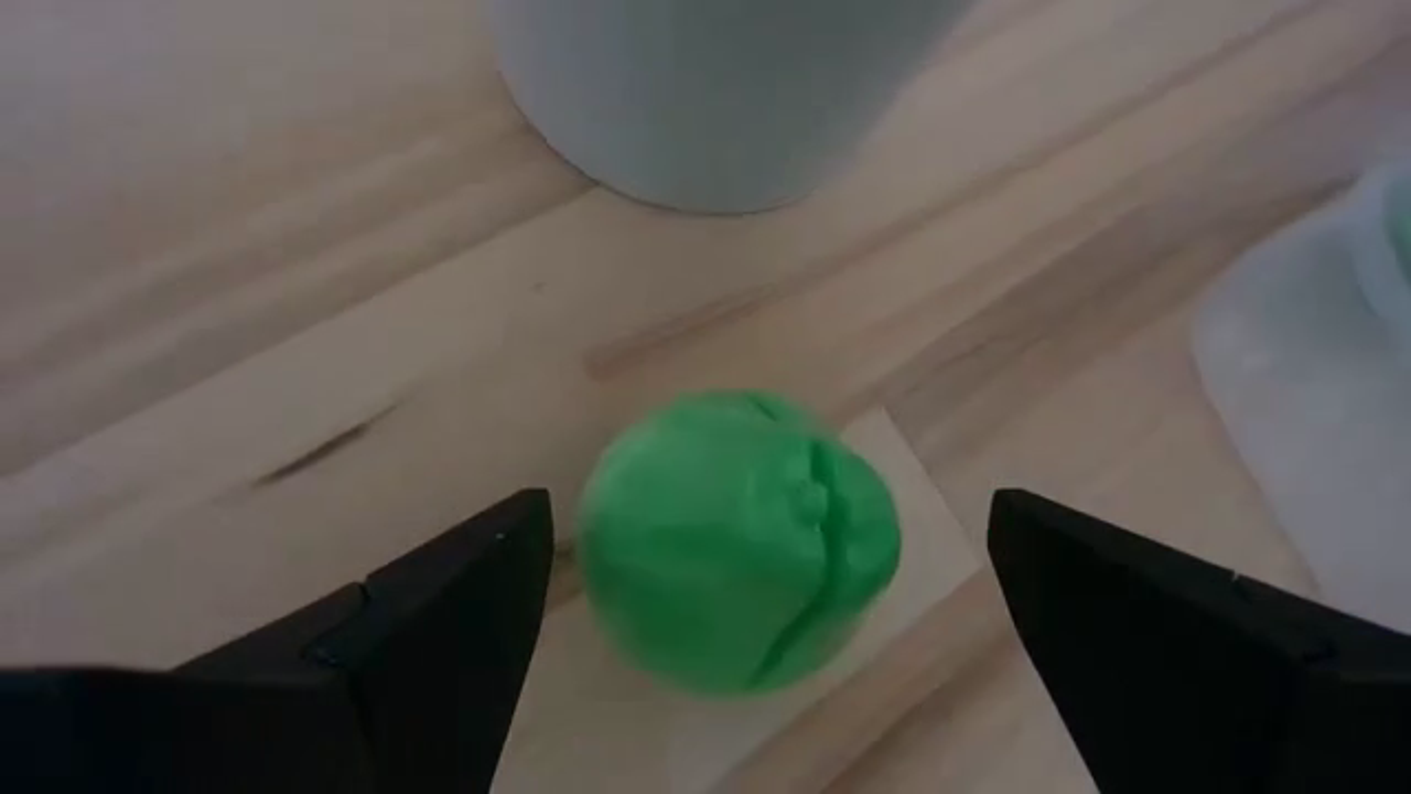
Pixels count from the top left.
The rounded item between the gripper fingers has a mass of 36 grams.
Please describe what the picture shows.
A rounded green object lies between two black gripper fingers above a wooden surface, with a grey object at the top and a pale, translucent-looking object at the right.
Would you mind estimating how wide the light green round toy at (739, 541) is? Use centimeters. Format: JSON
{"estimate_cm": 4.7}
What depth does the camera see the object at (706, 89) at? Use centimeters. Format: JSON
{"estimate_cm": 11.9}
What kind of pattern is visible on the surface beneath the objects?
Wood grain
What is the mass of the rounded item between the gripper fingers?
36 grams
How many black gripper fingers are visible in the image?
There are two black gripper fingers visible.
